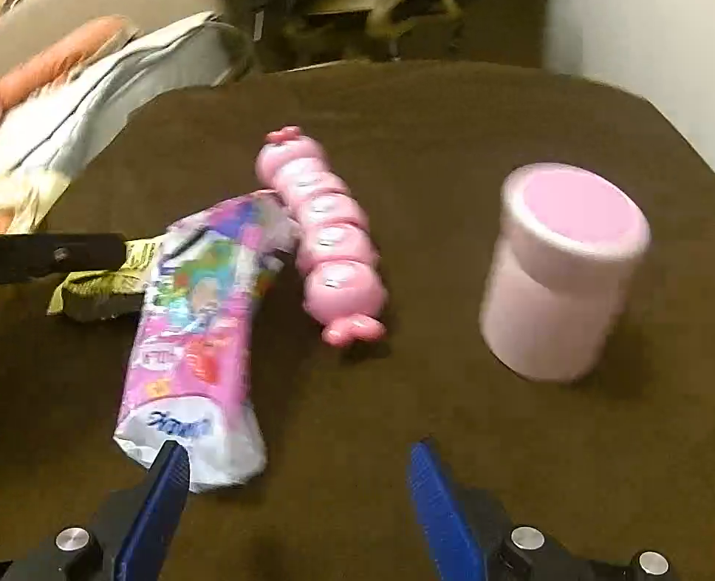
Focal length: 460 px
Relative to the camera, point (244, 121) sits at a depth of 35.2 centimeters.
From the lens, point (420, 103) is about 34.5 centimeters away.
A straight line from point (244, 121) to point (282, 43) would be 133.1 centimeters long.
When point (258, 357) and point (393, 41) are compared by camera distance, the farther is point (393, 41).
